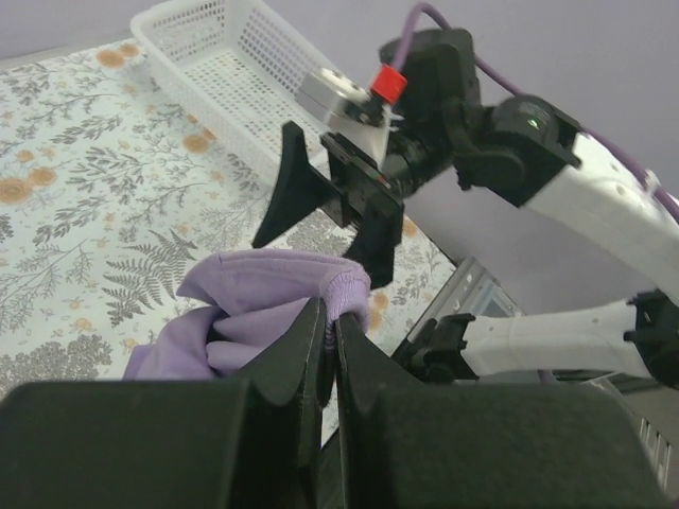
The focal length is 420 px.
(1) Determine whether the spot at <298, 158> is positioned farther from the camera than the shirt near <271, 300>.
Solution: yes
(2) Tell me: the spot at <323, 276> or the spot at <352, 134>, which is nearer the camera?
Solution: The spot at <323, 276> is closer to the camera.
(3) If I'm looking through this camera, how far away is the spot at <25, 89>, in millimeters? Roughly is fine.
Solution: About 596 mm from the camera.
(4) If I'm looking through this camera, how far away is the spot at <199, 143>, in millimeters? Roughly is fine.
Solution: 686 mm, roughly.
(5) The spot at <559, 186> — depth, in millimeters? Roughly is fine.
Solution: The spot at <559, 186> sits about 318 mm away.
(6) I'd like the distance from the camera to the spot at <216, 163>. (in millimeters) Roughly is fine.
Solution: Somewhere near 682 mm.
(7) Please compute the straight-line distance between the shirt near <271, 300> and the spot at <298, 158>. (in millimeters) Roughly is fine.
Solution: It comes to 212 mm.
